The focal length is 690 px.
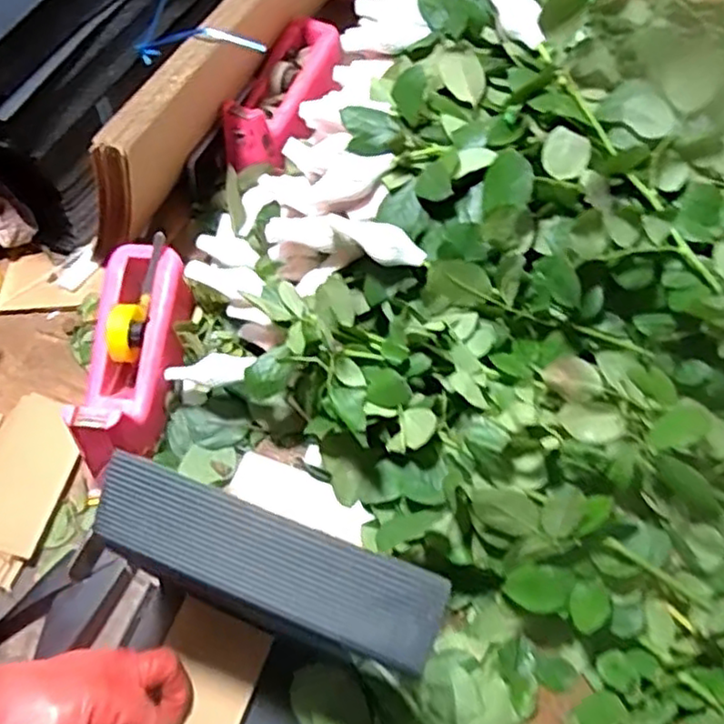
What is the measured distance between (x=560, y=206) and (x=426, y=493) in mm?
260

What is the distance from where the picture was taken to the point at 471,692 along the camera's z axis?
54.5cm

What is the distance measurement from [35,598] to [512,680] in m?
0.38

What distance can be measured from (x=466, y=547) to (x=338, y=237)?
0.28 metres

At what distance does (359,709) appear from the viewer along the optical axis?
51.6 centimetres

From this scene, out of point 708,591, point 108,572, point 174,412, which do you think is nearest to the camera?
point 708,591

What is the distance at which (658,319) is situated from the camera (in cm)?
57.0

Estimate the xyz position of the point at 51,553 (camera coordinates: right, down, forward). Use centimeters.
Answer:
(-27.1, 16.5, 60.3)

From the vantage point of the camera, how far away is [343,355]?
0.58m

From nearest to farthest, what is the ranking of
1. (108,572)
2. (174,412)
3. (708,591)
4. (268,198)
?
(708,591)
(108,572)
(174,412)
(268,198)

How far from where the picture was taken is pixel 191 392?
0.65 meters

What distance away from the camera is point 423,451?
0.56m

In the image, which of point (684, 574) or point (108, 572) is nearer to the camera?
point (684, 574)

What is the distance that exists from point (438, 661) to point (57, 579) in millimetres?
314

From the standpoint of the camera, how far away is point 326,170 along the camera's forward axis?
602 millimetres

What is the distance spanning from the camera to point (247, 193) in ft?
2.48

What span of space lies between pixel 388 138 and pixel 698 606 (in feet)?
1.42

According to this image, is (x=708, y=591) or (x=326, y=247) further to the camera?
(x=326, y=247)

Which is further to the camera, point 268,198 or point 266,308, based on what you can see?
point 268,198

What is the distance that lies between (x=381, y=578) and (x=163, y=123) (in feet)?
1.47

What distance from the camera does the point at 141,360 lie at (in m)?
0.61

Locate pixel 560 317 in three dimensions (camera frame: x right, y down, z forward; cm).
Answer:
(17.1, -4.0, 60.0)

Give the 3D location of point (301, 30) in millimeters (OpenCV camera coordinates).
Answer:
(-71, -392, 773)
